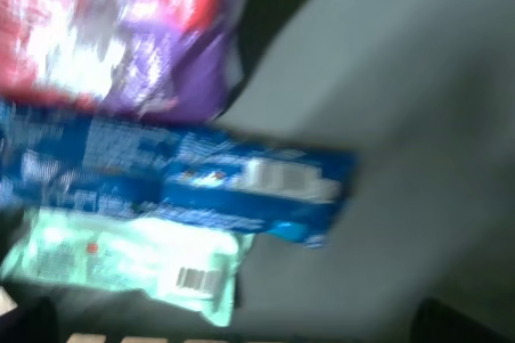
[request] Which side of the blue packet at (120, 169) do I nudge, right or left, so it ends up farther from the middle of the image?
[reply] right
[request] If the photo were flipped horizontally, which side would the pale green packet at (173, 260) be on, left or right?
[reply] right
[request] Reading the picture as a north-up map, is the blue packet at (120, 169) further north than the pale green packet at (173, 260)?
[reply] yes
